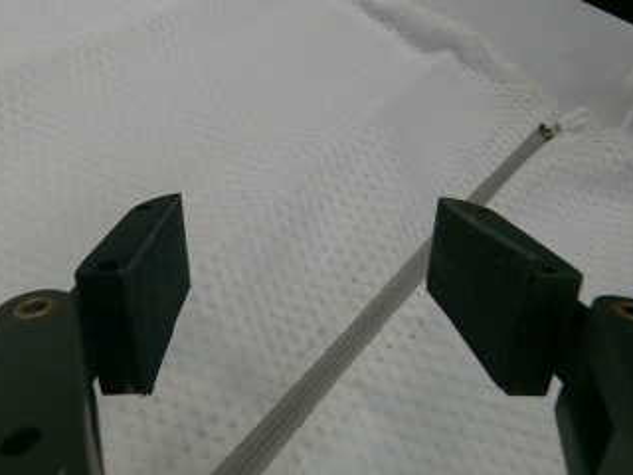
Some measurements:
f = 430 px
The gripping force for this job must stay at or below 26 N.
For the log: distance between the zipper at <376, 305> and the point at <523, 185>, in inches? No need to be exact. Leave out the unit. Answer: 5
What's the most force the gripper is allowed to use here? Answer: The gripper may use at most 26 N.
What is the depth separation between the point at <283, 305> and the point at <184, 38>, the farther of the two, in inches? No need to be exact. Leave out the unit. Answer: 3
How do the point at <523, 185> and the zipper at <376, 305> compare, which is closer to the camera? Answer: zipper at <376, 305>
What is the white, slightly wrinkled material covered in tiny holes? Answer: White mesh fabric
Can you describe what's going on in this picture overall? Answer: Two dark gripper fingers are held open above a white mesh fabric. A grey zipper runs diagonally across the fabric, with its slider and a white pull near the upper right.
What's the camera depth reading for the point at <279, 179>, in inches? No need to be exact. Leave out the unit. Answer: 9
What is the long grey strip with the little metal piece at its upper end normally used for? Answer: It is used to open and close a fabric item such as a bag or garment.
